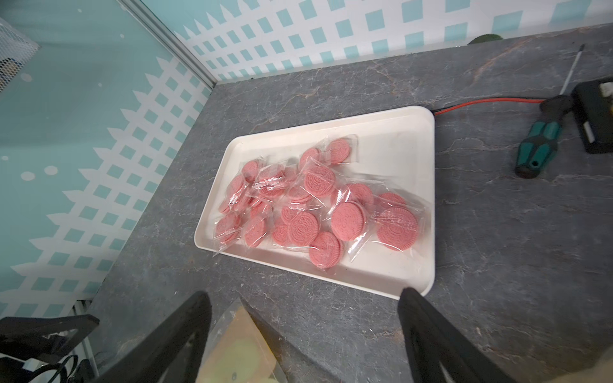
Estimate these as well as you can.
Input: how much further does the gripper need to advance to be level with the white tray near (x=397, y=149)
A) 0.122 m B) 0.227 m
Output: B
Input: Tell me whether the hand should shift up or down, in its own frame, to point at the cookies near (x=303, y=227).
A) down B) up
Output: A
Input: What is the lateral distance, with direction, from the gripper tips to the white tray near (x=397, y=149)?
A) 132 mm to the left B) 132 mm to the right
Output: B
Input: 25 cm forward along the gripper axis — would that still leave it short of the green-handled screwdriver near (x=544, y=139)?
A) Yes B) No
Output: B
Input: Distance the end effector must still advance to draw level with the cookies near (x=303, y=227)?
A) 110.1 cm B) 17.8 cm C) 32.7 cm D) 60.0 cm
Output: B
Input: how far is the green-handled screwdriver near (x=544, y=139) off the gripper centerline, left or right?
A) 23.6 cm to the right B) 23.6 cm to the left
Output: A
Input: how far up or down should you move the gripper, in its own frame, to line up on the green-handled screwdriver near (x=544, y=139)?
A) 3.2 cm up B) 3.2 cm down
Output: A
